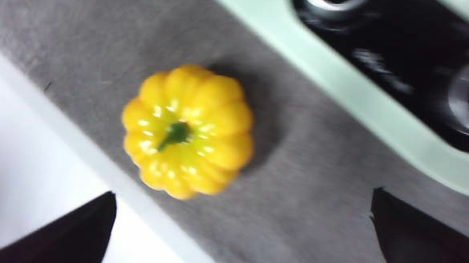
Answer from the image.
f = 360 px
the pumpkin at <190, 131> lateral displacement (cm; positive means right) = -3.2
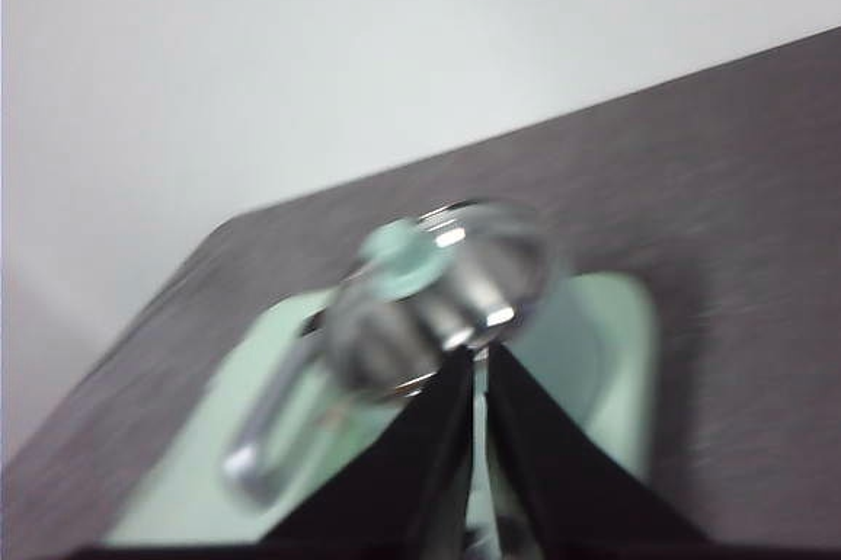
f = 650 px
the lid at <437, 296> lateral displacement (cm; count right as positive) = -2.4
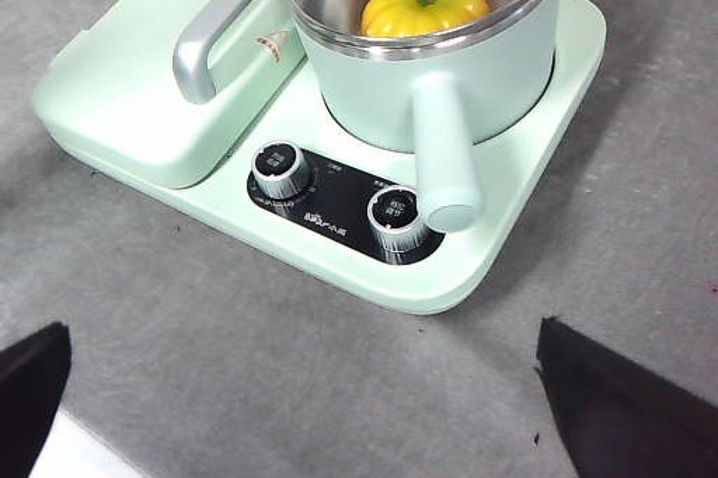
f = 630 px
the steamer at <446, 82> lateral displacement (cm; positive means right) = 7.5
